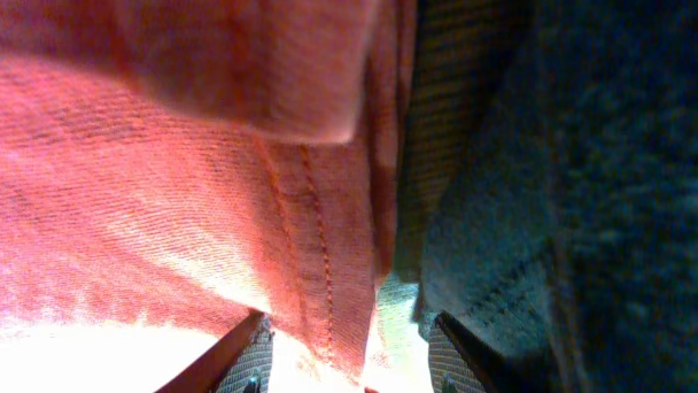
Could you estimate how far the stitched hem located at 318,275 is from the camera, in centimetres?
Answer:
8.6 centimetres
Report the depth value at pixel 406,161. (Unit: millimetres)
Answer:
77 millimetres
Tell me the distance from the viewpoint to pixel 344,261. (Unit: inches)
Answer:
3.3 inches
